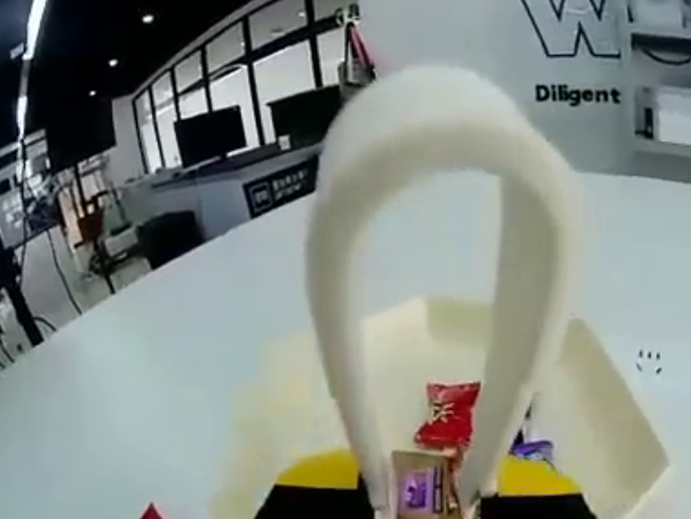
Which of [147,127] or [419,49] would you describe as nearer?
[419,49]

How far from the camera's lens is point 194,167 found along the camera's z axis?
2583 mm

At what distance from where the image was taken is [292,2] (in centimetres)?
318.6

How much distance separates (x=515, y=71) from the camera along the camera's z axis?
6.174 ft

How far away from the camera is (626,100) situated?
1283 millimetres

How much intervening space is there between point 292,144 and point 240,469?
2253 millimetres

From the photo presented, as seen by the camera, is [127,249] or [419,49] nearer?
[419,49]

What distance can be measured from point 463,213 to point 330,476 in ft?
1.617

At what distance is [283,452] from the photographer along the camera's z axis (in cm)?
19.1

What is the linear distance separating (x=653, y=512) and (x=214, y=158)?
293.5 centimetres

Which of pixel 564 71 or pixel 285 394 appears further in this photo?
pixel 564 71

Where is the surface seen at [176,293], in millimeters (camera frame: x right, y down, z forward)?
(-231, 42, 483)

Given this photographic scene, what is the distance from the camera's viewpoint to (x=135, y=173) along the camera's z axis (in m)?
5.151

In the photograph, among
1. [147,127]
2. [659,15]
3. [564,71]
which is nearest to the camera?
[659,15]

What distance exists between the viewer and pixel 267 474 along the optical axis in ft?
0.606

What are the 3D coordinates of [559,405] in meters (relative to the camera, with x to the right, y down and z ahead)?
(0.114, 0.080, 0.173)

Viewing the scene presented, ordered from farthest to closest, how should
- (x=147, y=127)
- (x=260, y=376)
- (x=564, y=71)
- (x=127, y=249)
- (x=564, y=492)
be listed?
(x=147, y=127), (x=127, y=249), (x=564, y=71), (x=260, y=376), (x=564, y=492)

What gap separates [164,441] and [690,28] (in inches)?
80.23

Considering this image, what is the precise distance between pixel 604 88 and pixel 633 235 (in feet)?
6.154

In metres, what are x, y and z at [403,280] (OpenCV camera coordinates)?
(0.058, 0.021, 0.379)

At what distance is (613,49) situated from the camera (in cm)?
146.8

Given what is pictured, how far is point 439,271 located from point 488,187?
0.336 metres

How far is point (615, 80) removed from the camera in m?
1.535
